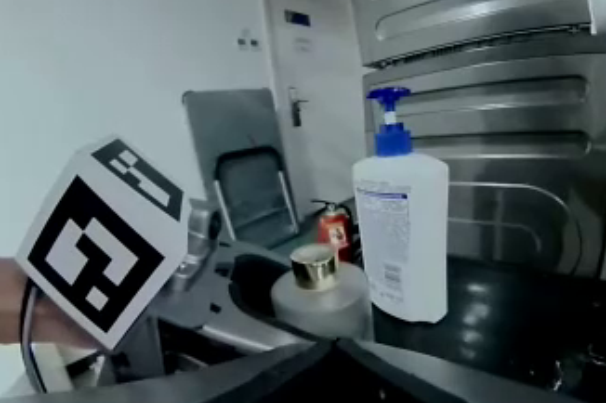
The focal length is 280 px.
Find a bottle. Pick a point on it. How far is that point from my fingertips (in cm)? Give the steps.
Where the fingertips would meet: at (314, 339), depth: about 10.7 cm
Bottle: at (402, 186), depth: about 20.4 cm
Ahead = object depth - fingertip depth = 20.4 - 10.7 = 9.7 cm
Right of the fingertips: about 5.9 cm
Down from the fingertips: about -6.8 cm
Straight-line distance = sqrt(ahead^2 + right^2 + down^2) = sqrt(9.7^2 + 5.9^2 + (-6.8)^2) = 13.2 cm
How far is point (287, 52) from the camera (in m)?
2.08
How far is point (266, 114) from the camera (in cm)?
180.7
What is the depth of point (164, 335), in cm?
11.6
